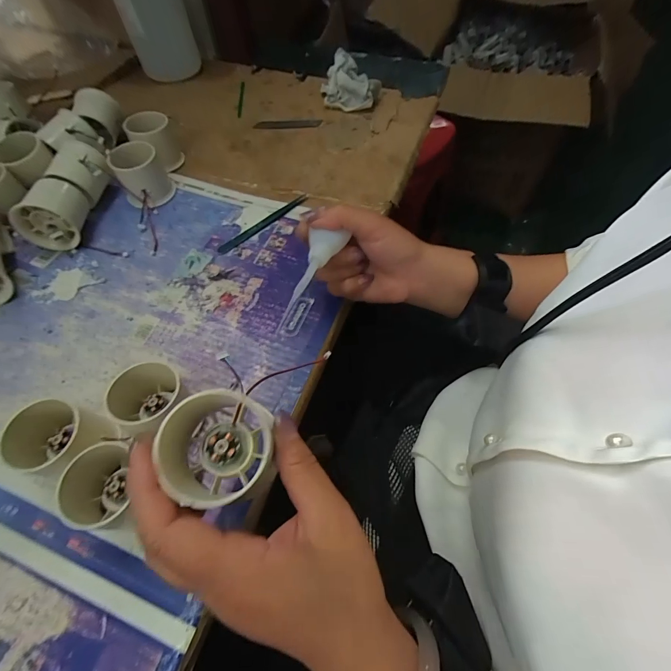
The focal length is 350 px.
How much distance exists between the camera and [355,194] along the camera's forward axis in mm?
430

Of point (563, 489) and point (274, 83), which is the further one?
point (274, 83)

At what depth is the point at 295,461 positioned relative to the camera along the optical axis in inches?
7.09

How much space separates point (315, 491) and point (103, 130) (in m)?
0.51

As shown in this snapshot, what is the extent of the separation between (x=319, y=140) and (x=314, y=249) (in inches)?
11.88

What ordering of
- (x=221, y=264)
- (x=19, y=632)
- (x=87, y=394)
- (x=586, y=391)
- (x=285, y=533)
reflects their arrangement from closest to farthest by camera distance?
(x=285, y=533), (x=586, y=391), (x=19, y=632), (x=87, y=394), (x=221, y=264)

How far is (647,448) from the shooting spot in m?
0.16

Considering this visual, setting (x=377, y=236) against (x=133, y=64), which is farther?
(x=133, y=64)

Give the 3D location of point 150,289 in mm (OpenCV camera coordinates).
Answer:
(-189, -47, 359)

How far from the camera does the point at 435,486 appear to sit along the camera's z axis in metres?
0.29

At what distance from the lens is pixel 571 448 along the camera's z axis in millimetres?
183

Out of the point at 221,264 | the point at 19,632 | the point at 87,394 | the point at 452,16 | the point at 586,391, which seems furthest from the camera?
the point at 452,16

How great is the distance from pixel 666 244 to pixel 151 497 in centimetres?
24.6

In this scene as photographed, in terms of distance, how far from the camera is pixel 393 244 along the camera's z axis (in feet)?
0.92

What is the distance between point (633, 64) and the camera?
1307 mm

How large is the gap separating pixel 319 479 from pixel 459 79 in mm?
1311

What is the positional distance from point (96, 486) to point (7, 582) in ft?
0.26

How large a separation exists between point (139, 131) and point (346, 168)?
0.25 meters

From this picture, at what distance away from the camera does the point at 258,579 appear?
14.6 centimetres

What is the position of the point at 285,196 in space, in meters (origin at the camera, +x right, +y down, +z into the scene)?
(-0.061, -0.171, 0.431)

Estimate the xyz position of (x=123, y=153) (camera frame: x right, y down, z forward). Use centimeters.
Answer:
(-23.2, -20.0, 38.6)

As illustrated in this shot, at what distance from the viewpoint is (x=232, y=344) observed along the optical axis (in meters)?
0.33

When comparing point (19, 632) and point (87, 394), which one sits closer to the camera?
point (19, 632)
